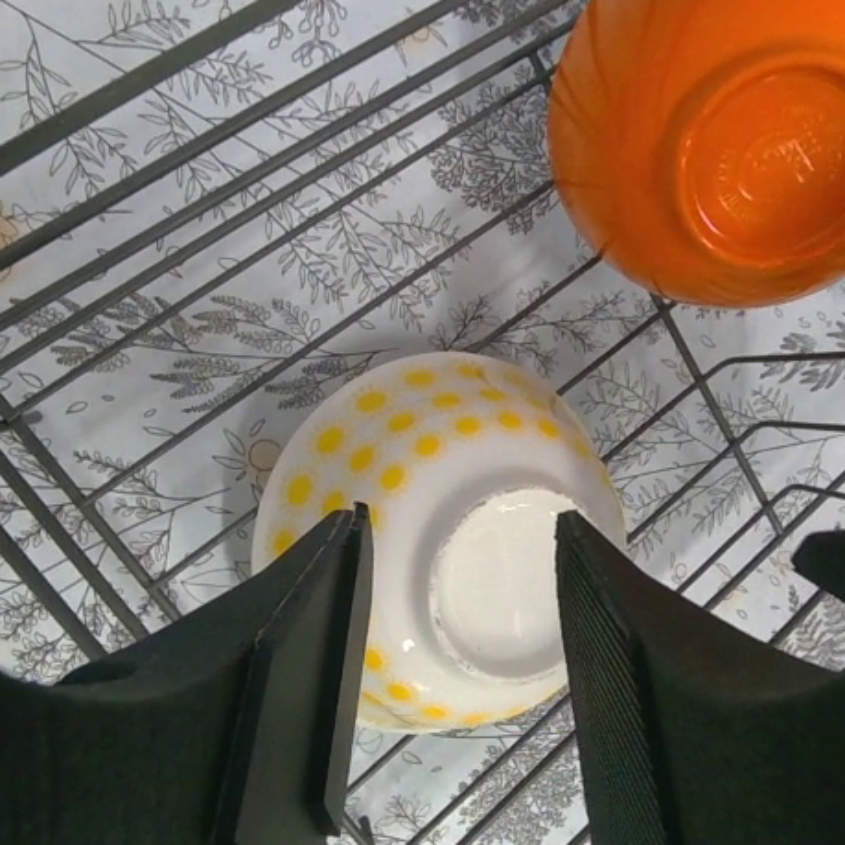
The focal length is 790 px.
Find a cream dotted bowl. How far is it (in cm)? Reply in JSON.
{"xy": [446, 442], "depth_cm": 20.7}
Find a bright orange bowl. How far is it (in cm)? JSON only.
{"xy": [755, 80], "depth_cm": 19.0}
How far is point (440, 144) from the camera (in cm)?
25.1
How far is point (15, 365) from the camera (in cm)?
22.6
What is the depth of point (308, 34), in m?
0.25
